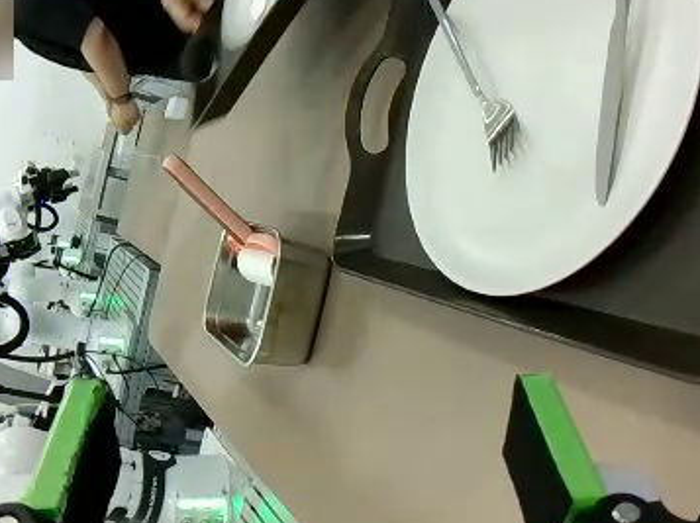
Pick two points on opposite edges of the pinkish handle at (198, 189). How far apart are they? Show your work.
Physical size ~ 11.0 cm
Endpoints: (166, 157), (247, 238)
Apparent size = sqrt((247 - 166)**2 + (238 - 157)**2) = 115 px
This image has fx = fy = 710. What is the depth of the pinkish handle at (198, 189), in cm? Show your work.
Depth = focal length * physical size / apparent size = 710 * 11.0 / 115 = 67.9 cm
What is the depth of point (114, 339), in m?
2.141
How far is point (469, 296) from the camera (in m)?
0.436
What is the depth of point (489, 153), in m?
0.454
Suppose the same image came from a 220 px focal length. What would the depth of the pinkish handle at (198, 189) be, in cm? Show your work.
Depth = focal length * physical size / apparent size = 220 * 11.0 / 115 = 21.0 cm
